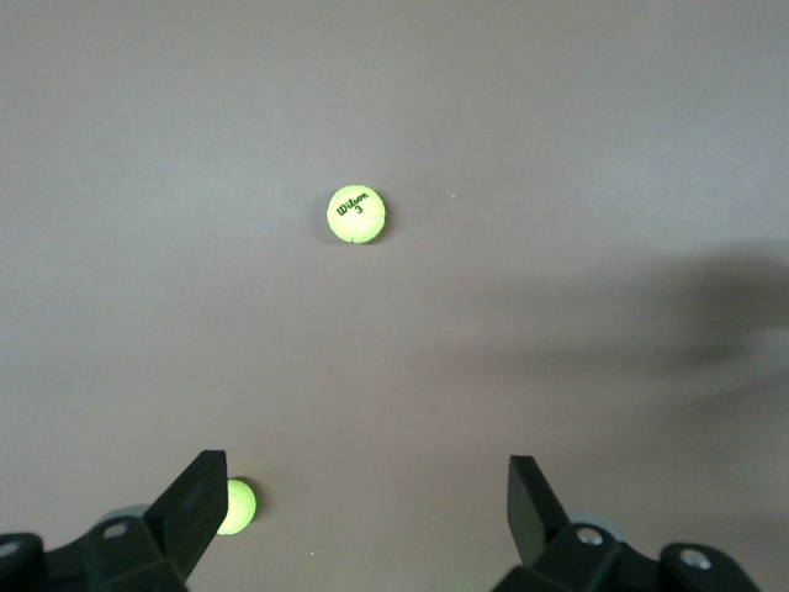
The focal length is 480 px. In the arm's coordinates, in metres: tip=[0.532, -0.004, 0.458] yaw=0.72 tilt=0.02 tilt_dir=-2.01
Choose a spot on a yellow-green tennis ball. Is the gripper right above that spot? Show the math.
Yellow-green tennis ball: pixel (358, 212)
Spot straight below the gripper: (398, 314)
Gap right in the image ≈ -0.043 m
Gap up in the image ≈ 0.127 m
Image right, in the arm's axes = (cos(yaw), sin(yaw)) = (cos(0.72), sin(0.72)) = (0.752, 0.659)
Image up, in the arm's axes = (-sin(yaw), cos(yaw)) = (-0.659, 0.752)
Move = gap right × image right + gap up × image up = -0.043 × (0.752, 0.659) + 0.127 × (-0.659, 0.752) = (-0.116, 0.067) m
Target = tip + move = (0.532, -0.004) + (-0.116, 0.067) = (0.416, 0.063) m
Distance to move = √((-0.116)² + 0.067²) = 0.134 m
Lined up (within 0.02 m)? 0.134 ≥ 0.02, so no
